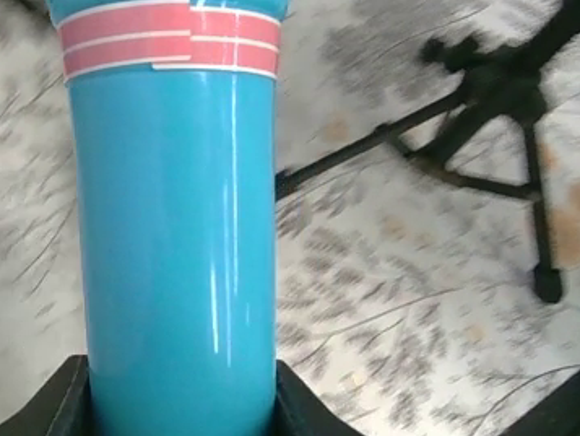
> Range to the surface at [393, 38]? No need to be exact. Reply in plain English.
The z-distance from the camera to the surface at [393, 38] is 0.45 metres.
> Range to the surface at [379, 78]? No need to be exact. Reply in plain English.
The z-distance from the camera to the surface at [379, 78] is 0.43 metres.
> Range to the surface at [134, 129]? No need to be exact. Reply in plain English.
The z-distance from the camera to the surface at [134, 129] is 0.10 metres.
